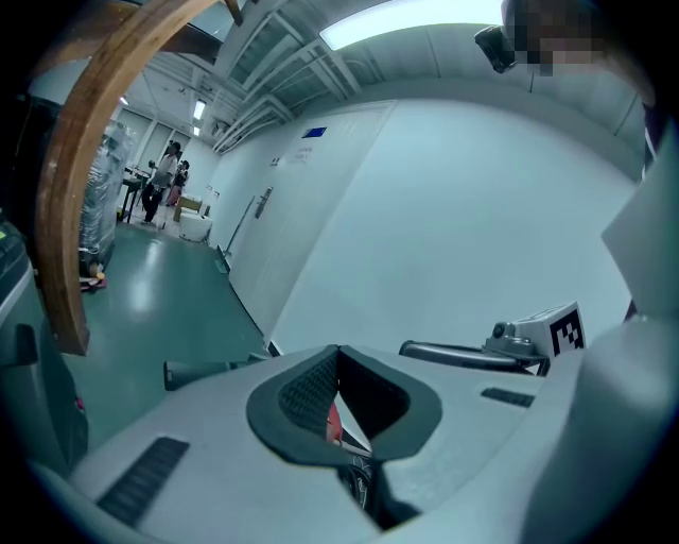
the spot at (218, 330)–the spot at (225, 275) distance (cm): 96.9
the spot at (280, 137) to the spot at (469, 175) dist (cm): 233.2
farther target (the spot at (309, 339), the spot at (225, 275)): spot at (225, 275)
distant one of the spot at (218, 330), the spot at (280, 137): spot at (280, 137)
